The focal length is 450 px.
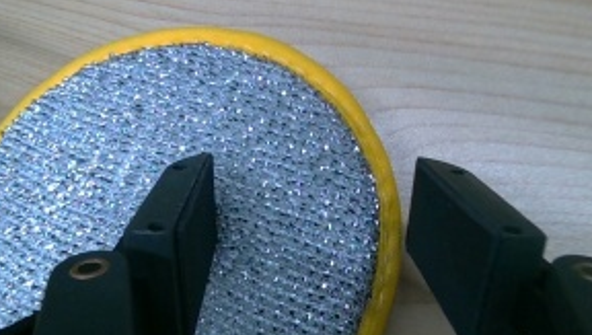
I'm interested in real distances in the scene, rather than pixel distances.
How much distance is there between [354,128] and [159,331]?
0.218 ft

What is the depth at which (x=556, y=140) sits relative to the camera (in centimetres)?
12.6

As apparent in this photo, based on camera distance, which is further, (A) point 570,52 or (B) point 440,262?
(A) point 570,52

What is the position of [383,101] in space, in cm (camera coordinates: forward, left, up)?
(13.7, -2.6, 2.0)

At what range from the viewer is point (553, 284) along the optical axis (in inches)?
2.64

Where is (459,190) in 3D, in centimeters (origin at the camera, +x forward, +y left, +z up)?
(8.4, -3.0, -0.4)

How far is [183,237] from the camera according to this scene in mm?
70

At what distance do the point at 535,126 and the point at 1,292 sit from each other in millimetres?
148

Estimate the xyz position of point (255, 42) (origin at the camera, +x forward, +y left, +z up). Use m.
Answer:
(0.127, 0.011, 0.036)

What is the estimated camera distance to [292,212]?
0.341 ft

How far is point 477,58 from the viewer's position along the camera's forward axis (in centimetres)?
13.7

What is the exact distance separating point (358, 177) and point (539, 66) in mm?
70

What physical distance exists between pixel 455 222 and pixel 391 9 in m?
0.090

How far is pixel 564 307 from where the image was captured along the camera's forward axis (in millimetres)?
62

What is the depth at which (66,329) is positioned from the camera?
0.054m

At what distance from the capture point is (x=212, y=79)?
0.389 feet

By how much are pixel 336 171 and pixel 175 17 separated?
95mm

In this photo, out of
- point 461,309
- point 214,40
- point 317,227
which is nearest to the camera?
point 461,309

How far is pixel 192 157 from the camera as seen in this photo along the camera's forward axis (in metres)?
0.109

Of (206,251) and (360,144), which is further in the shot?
(360,144)

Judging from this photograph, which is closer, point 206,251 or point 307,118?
point 206,251

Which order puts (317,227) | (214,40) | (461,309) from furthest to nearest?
(214,40) > (317,227) > (461,309)
